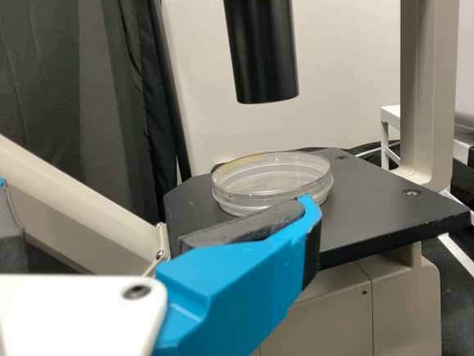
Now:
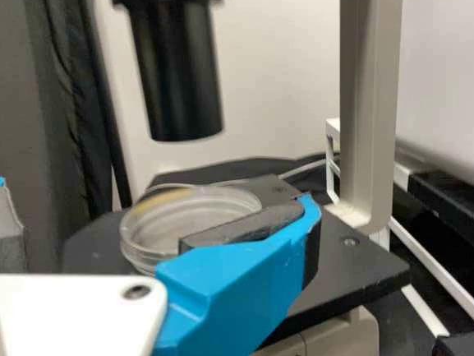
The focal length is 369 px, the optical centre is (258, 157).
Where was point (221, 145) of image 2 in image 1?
[276, 138]
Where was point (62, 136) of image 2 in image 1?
[135, 129]
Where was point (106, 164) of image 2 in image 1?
[171, 155]
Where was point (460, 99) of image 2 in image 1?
out of view
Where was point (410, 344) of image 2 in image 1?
[471, 309]
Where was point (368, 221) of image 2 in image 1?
[428, 181]
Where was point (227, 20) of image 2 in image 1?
hidden
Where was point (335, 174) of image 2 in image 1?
[390, 158]
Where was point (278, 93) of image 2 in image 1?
[331, 85]
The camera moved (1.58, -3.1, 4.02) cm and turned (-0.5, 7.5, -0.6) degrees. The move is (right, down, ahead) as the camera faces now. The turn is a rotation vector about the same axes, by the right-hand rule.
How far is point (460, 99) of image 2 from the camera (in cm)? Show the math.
Same point in image 1: out of view, so can't triangulate
Estimated depth ≈ 32.3 cm
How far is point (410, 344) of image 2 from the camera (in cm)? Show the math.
Same point in image 1: (471, 309)
Lens distortion: small
Without the rotation = (471, 309) rotated by (0.5, -7.5, 0.6) degrees = (409, 298)
Disparity in y = 298 - 344 = -46 px
Pixels from centre = 298 - 157 = 141 px
Depth = (focal length · move down - pixels from centre · move ahead) / disparity = (369 · (-3.1) - 141 · 4.02) / (-46) = (-1143.9 - 566.82) / (-46) = -1710.72 / (-46) = 37.2 cm
